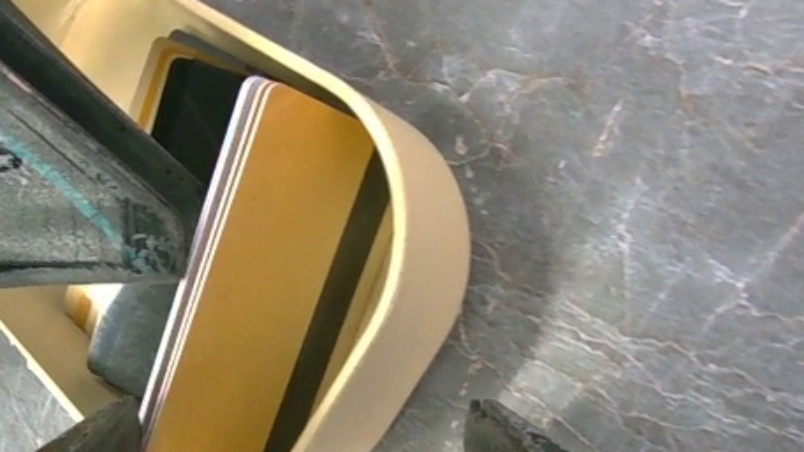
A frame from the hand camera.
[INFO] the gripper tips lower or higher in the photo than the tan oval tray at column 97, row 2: lower
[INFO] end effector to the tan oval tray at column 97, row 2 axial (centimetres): 15.9
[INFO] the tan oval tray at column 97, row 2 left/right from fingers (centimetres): 6.8 to the left
